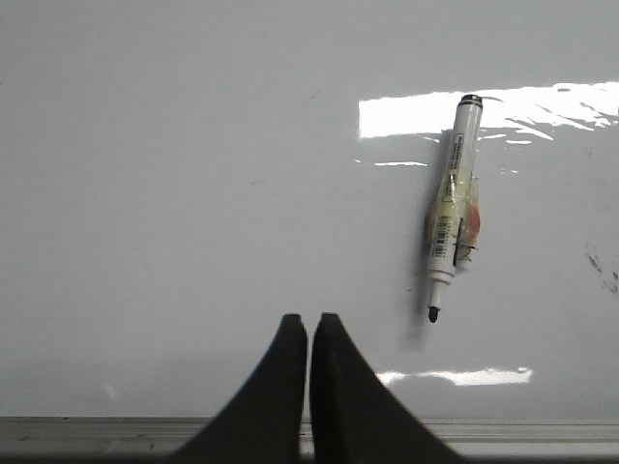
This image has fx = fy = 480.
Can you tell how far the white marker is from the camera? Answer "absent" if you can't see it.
265 millimeters
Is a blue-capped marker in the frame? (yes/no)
no
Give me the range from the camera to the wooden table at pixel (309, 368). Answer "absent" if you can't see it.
absent
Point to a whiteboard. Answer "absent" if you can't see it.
(194, 174)
